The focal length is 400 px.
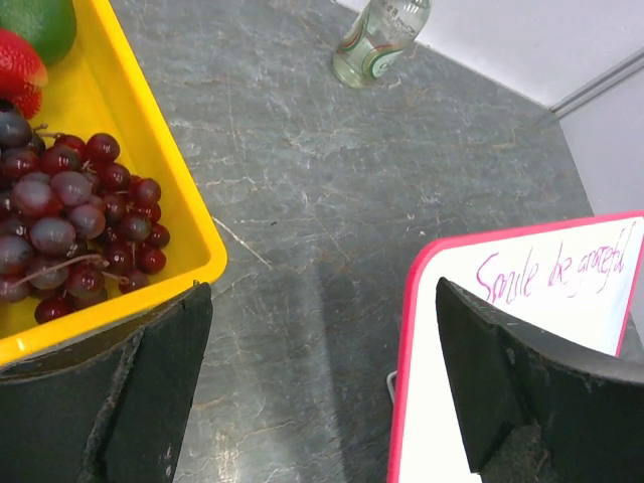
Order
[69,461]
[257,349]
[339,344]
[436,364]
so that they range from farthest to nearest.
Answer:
[339,344] > [257,349] > [436,364] > [69,461]

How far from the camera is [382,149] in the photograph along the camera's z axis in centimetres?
49.8

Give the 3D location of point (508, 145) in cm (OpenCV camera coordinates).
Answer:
(31.4, -16.9, 68.4)

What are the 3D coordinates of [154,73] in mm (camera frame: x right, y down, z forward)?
(-161, -156, 363)

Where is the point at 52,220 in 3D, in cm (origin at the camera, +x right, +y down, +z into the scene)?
(-15.1, -1.2, 21.5)

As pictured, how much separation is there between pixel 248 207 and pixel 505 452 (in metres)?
0.307

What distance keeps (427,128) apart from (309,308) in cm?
34.4

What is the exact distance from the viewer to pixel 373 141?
0.494 meters

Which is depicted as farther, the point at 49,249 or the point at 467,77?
the point at 467,77

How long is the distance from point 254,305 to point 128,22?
291 mm

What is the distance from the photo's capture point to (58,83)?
30.7 centimetres

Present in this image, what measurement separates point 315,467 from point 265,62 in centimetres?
40.9

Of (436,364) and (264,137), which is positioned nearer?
(436,364)

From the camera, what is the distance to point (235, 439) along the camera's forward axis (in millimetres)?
289

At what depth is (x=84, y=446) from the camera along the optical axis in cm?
7.5

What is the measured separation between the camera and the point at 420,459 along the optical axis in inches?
10.09

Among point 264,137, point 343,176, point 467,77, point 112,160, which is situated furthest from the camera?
point 467,77

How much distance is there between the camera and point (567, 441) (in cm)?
7.1

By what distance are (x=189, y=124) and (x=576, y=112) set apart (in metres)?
0.850

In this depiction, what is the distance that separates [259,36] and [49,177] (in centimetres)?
31.2

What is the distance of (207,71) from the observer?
1.299 feet

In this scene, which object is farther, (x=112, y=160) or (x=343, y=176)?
(x=343, y=176)

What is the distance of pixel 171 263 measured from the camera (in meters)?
0.301
